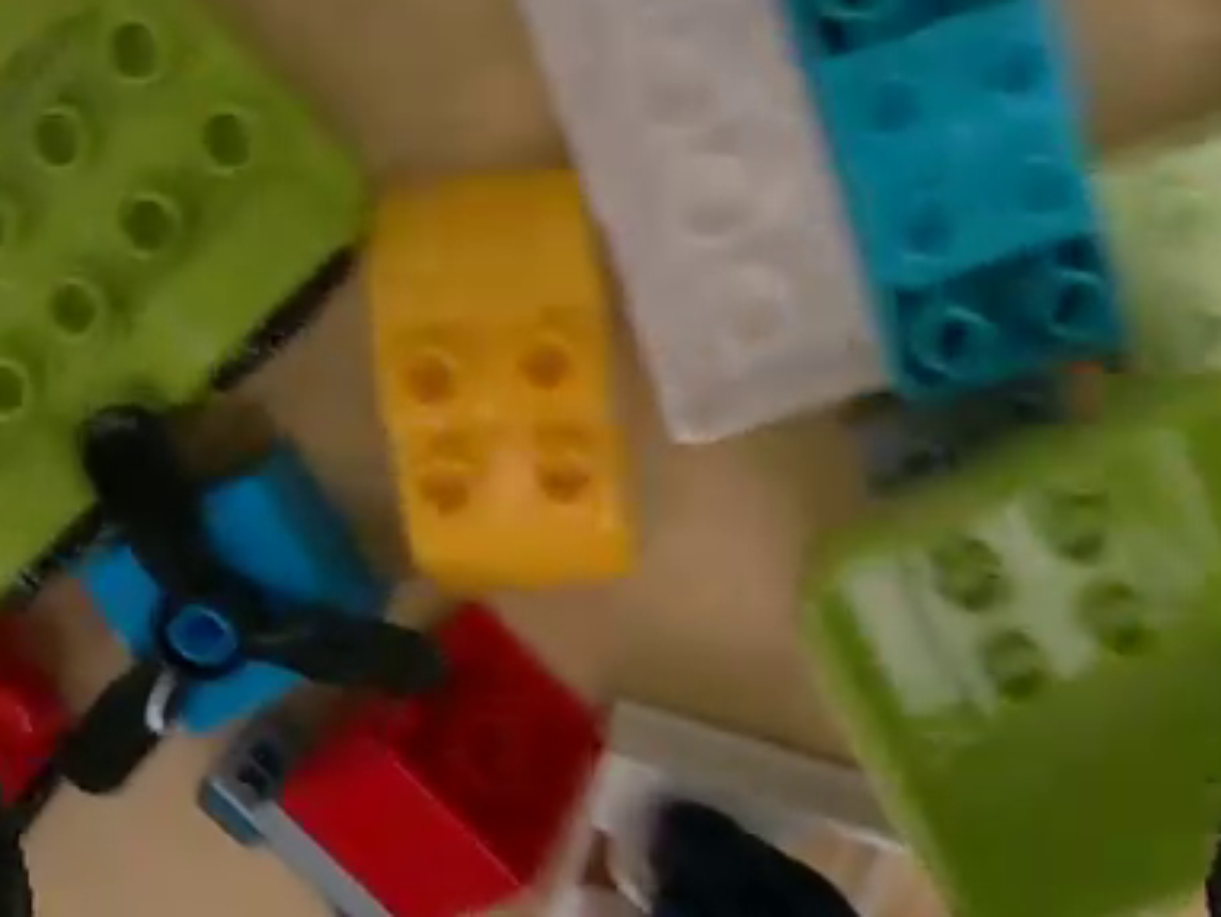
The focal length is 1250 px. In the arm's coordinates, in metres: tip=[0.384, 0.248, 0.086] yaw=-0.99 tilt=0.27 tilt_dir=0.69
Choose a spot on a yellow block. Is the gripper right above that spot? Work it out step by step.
Yellow block: at (497, 378)
Spot straight below the gripper: (641, 507)
Gap right in the picture ≈ -0.021 m
Gap up in the picture ≈ 0.020 m
Picture right, in the arm's axes = (cos(yaw), sin(yaw)) = (cos(-0.99), sin(-0.99)) = (0.549, -0.836)
Picture up, in the arm's axes = (-sin(yaw), cos(yaw)) = (0.836, 0.549)
Move = gap right · picture right + gap up · picture up = -0.021 · (0.549, -0.836) + 0.020 · (0.836, 0.549) = (0.005, 0.029) m
Target = tip + move = (0.384, 0.248) + (0.005, 0.029) = (0.389, 0.277) m
Distance to move = √(0.005² + 0.029²) = 0.029 m
Lined up (within 0.02 m)? 0.029 ≥ 0.02, so no
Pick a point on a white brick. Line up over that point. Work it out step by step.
White brick: at (672, 55)
Spot straight below the gripper: (641, 507)
Gap right in the picture ≈ 0.005 m
Gap up in the picture ≈ 0.064 m
Picture right, in the arm's axes = (cos(yaw), sin(yaw)) = (cos(-0.99), sin(-0.99)) = (0.549, -0.836)
Picture up, in the arm's axes = (-sin(yaw), cos(yaw)) = (0.836, 0.549)
Move = gap right · picture right + gap up · picture up = 0.005 · (0.549, -0.836) + 0.064 · (0.836, 0.549) = (0.056, 0.031) m
Target = tip + move = (0.384, 0.248) + (0.056, 0.031) = (0.440, 0.279) m
Distance to move = √(0.056² + 0.031²) = 0.064 m
Lined up already (within 0.02 m)? 0.064 ≥ 0.02, so no
